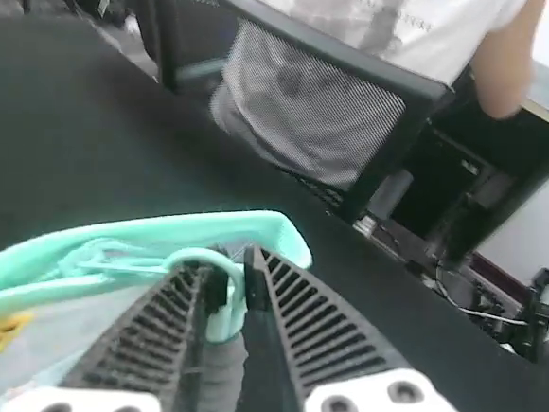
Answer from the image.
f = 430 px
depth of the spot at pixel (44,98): 0.477 m.
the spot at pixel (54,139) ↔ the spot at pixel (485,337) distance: 0.482 m.
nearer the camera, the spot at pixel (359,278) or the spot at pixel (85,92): The spot at pixel (359,278).
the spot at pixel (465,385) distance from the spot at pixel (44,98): 0.517 m.
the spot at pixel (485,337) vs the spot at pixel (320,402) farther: The spot at pixel (485,337).
